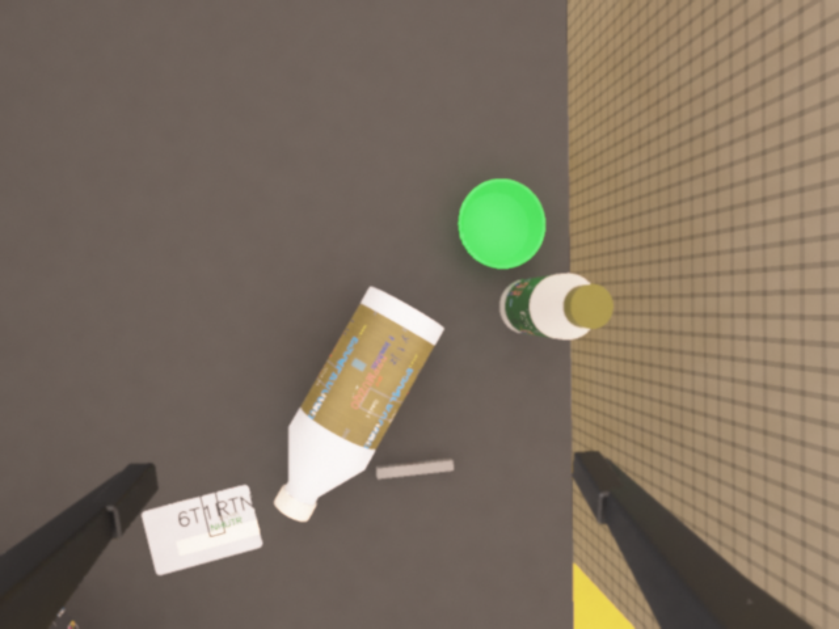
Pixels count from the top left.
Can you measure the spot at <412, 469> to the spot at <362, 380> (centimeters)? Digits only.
11.3
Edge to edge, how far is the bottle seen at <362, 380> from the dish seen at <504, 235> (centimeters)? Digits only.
6.6
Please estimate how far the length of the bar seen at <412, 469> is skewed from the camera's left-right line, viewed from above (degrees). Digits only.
4
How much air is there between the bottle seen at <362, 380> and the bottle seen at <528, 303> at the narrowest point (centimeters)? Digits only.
6.0
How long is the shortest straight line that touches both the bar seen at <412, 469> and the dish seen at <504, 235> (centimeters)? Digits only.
17.0
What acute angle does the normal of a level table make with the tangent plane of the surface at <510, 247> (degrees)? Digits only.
89
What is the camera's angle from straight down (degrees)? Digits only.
8
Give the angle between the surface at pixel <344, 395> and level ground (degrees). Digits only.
21
